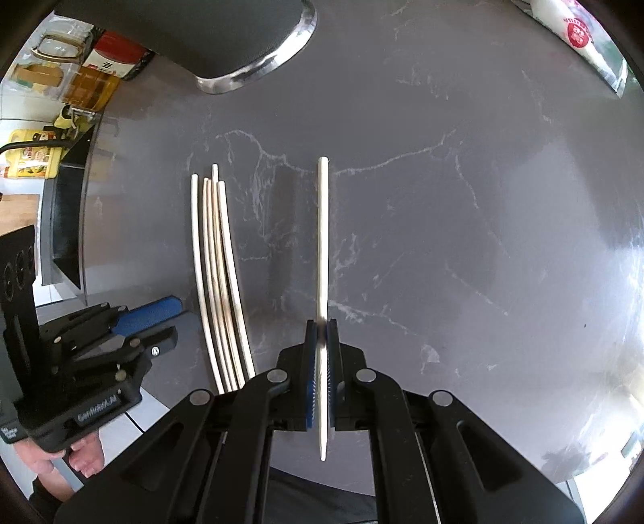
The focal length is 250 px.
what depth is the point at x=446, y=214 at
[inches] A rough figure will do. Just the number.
4
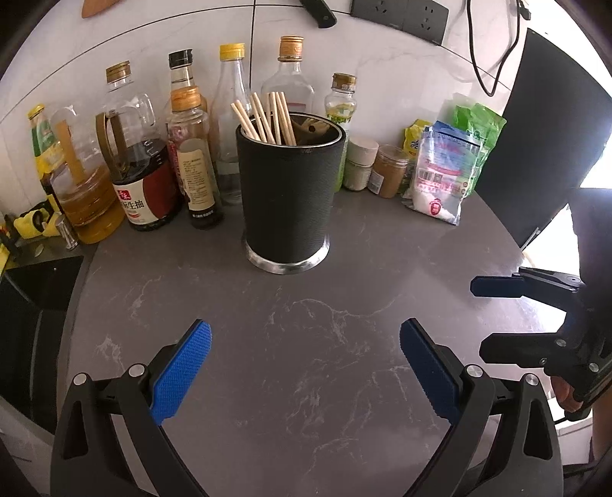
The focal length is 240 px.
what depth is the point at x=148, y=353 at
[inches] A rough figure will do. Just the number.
8
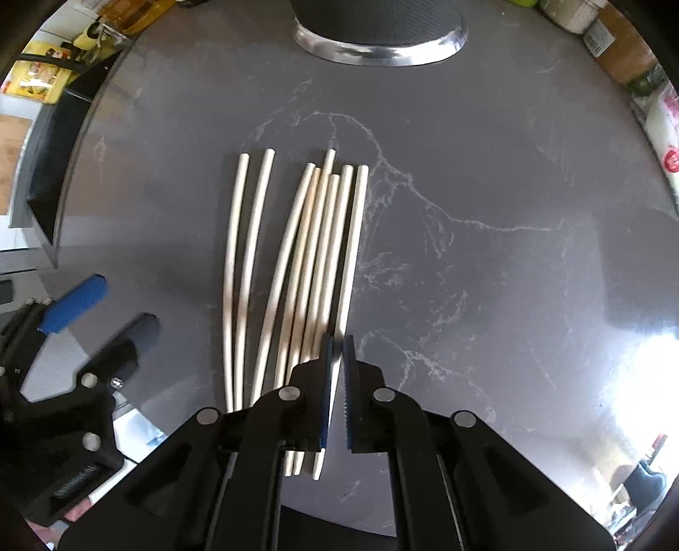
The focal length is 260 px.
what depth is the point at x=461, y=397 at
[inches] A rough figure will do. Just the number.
5
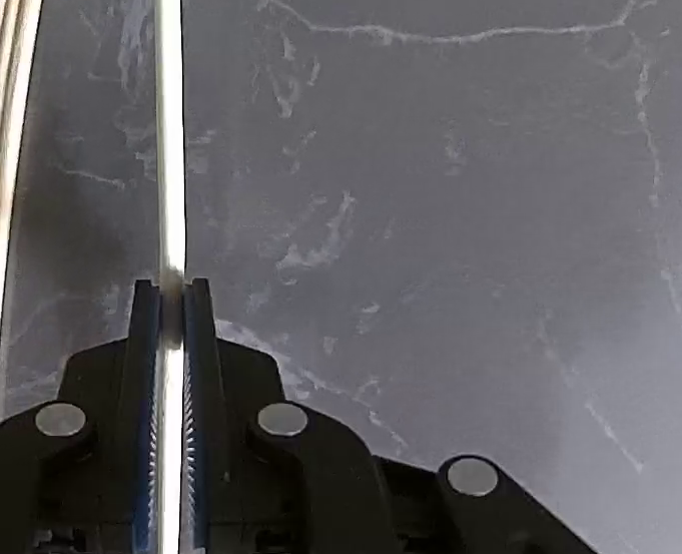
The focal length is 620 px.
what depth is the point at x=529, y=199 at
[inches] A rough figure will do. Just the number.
5
